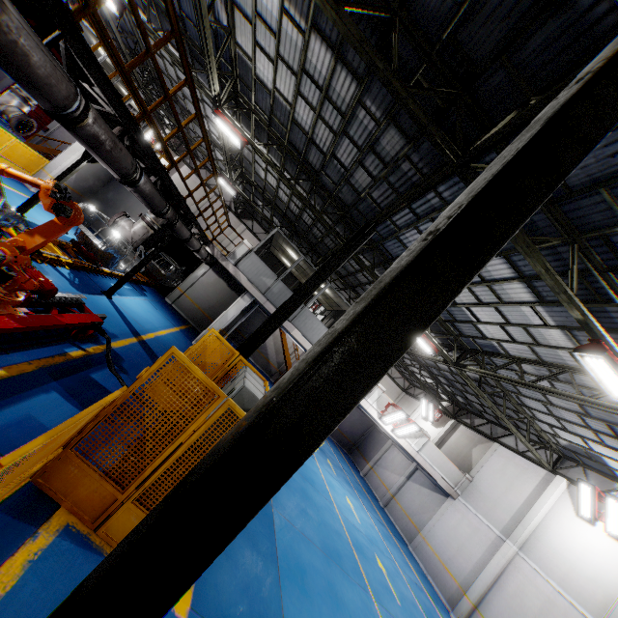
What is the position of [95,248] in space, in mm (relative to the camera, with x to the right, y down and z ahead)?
(-8236, -2324, 11898)

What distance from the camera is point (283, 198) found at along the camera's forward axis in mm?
18297

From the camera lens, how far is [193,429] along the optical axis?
4.03 meters

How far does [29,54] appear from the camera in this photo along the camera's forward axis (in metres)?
3.04

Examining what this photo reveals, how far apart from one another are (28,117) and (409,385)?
101 feet

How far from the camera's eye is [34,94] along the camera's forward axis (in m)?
3.46

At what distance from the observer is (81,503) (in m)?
3.82

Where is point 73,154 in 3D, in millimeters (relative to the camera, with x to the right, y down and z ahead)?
(-11034, -7227, 14500)

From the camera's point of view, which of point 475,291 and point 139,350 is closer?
point 139,350

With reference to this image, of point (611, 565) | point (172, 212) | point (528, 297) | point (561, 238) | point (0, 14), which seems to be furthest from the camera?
point (611, 565)

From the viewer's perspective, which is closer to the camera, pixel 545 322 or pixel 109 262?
pixel 545 322

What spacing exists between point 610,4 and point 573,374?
9.88m

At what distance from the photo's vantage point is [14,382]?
15.3ft

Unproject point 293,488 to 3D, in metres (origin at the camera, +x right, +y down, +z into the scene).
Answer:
(-0.54, 6.12, 10.55)

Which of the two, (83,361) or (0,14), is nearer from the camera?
(0,14)

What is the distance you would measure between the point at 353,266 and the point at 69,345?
46.2ft

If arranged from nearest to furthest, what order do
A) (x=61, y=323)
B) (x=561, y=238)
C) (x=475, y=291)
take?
1. (x=61, y=323)
2. (x=561, y=238)
3. (x=475, y=291)

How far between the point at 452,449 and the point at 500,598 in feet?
28.0

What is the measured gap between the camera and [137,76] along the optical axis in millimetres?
18125

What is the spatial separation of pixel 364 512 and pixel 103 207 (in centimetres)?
2244

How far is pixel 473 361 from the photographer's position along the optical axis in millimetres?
15125

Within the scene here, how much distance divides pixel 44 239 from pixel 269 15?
8.20m

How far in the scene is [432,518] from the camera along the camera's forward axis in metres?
18.0
